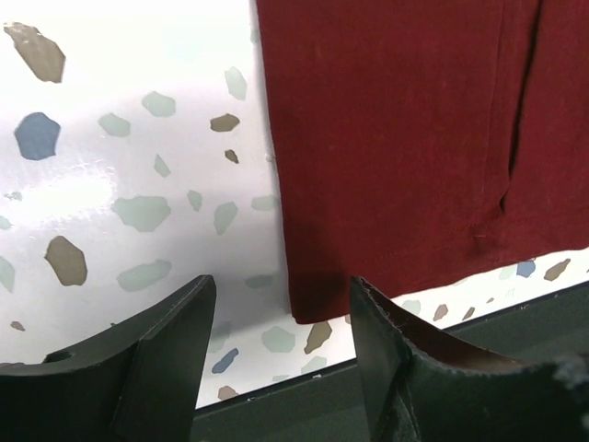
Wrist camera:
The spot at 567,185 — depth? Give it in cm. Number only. 18.5
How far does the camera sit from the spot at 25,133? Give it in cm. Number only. 11.4
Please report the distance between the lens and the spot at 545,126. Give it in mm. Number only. 169
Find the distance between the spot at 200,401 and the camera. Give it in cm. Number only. 17.3
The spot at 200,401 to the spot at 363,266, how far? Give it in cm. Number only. 10.2
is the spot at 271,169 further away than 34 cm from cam No
